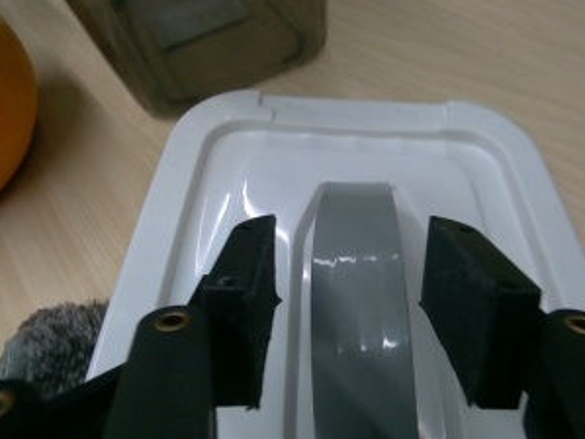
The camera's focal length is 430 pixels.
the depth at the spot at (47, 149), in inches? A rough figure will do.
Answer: Approximately 10 inches.
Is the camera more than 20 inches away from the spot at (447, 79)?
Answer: No.
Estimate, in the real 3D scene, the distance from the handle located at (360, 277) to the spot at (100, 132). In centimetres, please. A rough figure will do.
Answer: Approximately 21 centimetres.
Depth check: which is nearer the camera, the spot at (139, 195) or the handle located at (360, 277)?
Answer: The handle located at (360, 277).
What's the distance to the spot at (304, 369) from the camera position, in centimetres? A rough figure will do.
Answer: Approximately 14 centimetres.
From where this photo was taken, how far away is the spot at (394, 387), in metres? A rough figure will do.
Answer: Approximately 0.11 metres.
